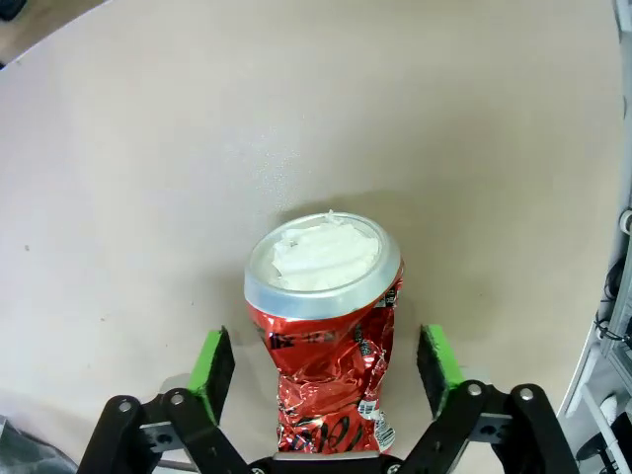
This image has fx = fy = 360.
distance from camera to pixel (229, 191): 13 centimetres
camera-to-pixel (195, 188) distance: 13 centimetres
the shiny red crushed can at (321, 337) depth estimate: 11 centimetres
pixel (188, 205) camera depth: 14 centimetres
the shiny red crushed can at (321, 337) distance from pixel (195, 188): 8 centimetres
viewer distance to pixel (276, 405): 18 centimetres
